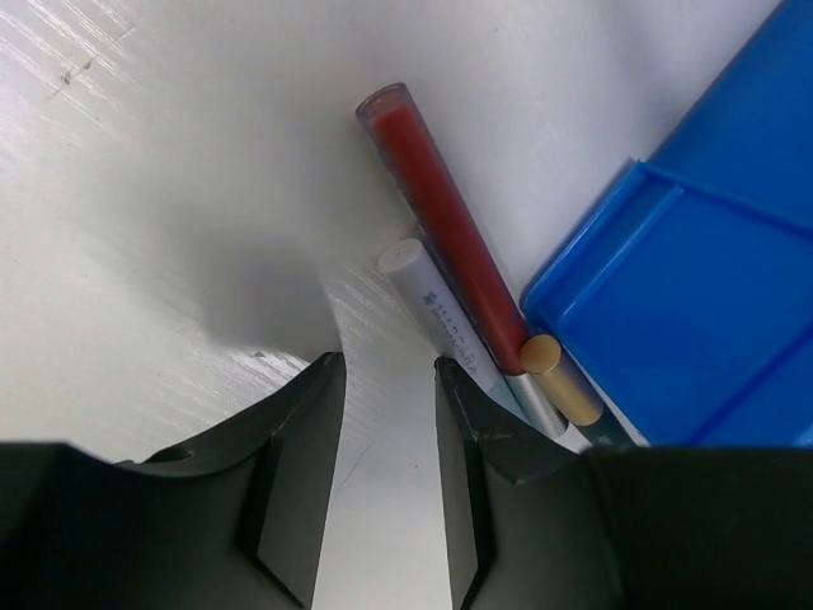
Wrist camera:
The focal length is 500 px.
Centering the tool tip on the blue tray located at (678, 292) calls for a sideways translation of 2.7 in right.
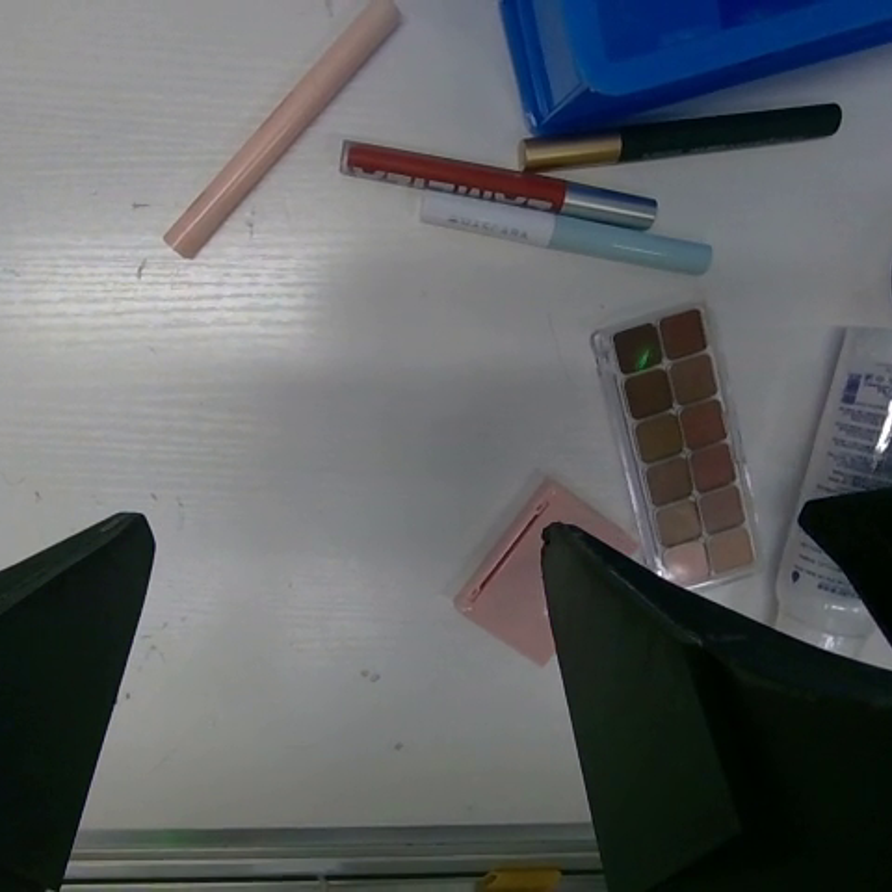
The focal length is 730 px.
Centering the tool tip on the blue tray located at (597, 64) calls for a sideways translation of 2.9 in right.
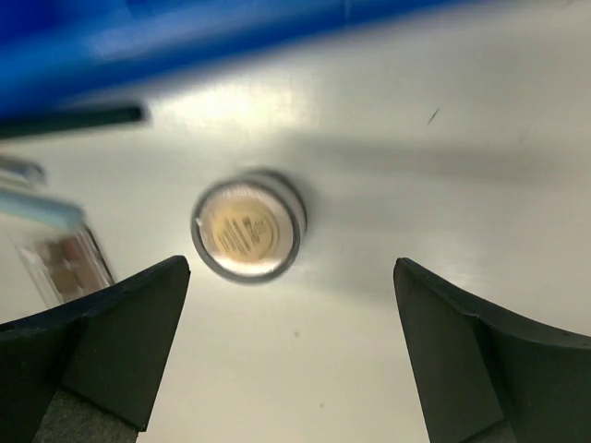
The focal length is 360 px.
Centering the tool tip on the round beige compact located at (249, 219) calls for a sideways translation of 0.9 in left.
